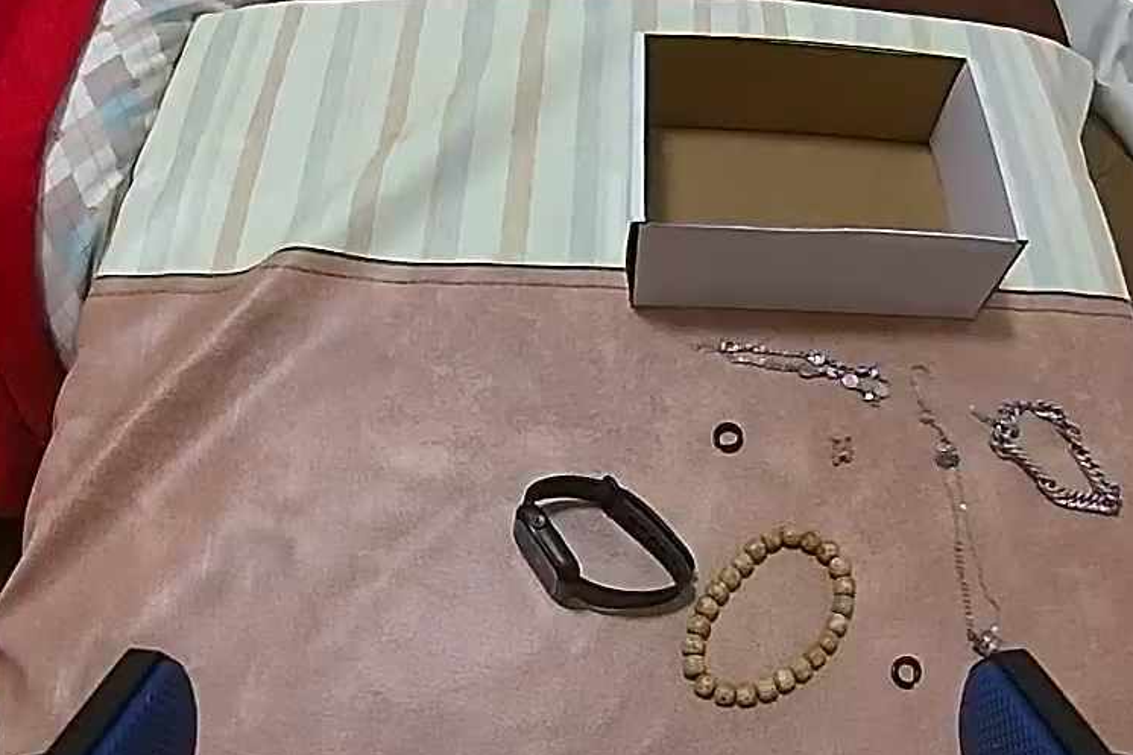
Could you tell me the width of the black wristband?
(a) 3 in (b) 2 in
a
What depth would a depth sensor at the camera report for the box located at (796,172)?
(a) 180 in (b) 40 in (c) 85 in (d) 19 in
d
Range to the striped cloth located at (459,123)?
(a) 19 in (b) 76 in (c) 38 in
a
